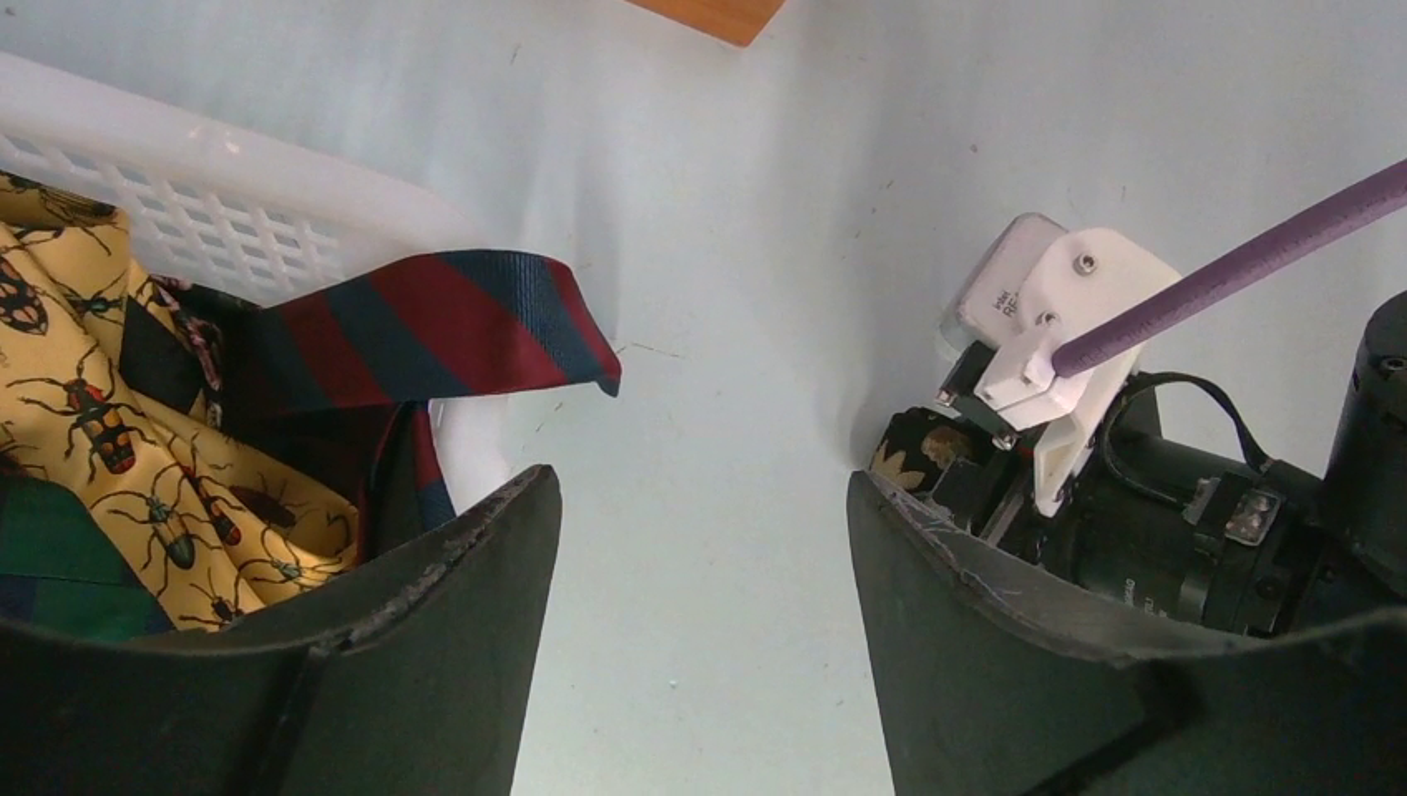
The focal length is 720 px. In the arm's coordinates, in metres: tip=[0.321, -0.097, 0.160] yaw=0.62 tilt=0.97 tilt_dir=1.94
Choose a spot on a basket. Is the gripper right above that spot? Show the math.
Basket: pixel (266, 219)
Going straight down, the gripper lands at: (575, 459)
Gap right in the picture: about -0.093 m
Gap up in the picture: about 0.065 m
Picture right, in the arm's axes = (cos(yaw), sin(yaw)) = (cos(0.62), sin(0.62)) = (0.814, 0.581)
Picture up, in the arm's axes = (-sin(yaw), cos(yaw)) = (-0.581, 0.814)
Move = gap right * picture right + gap up * picture up = -0.093 * (0.814, 0.581) + 0.065 * (-0.581, 0.814) = (-0.113, -0.001) m
Goal = tip + move = (0.321, -0.097) + (-0.113, -0.001) = (0.208, -0.098) m
Length of the move = sqrt((-0.113)^2 + (-0.001)^2) = 0.113 m
Lined up (within 0.02 m)? 0.113 >= 0.02, so no
